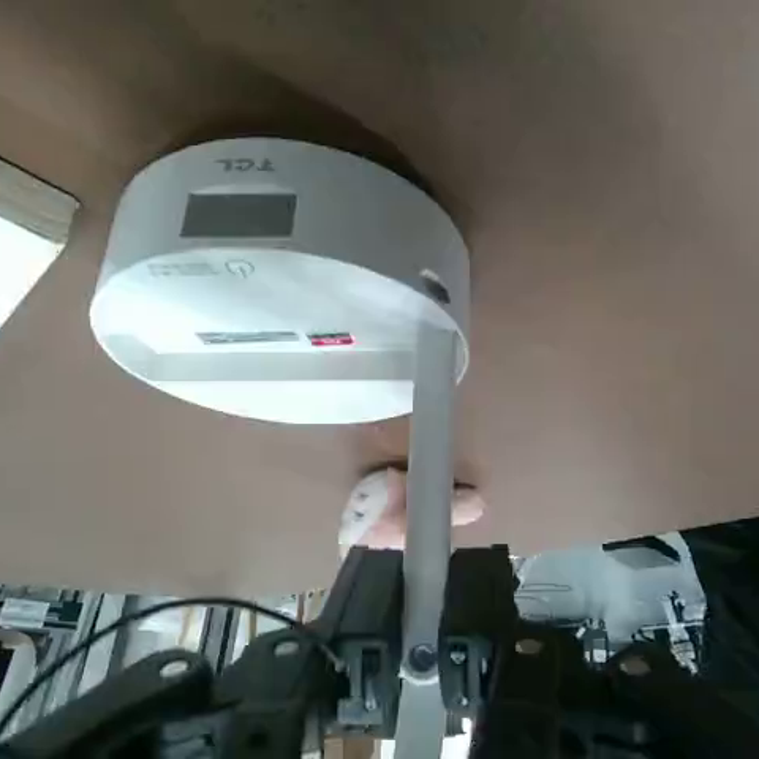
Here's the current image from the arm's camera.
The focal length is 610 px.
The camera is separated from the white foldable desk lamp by 16.8 centimeters.
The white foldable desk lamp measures 10.5 centimeters across.
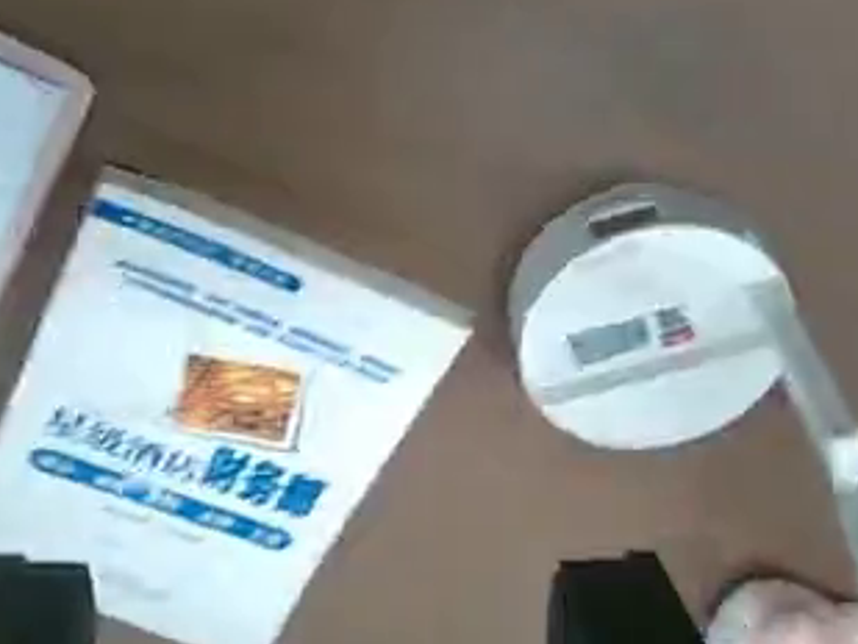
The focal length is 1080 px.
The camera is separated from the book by 49.1 centimeters.
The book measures 16.9 centimeters across.
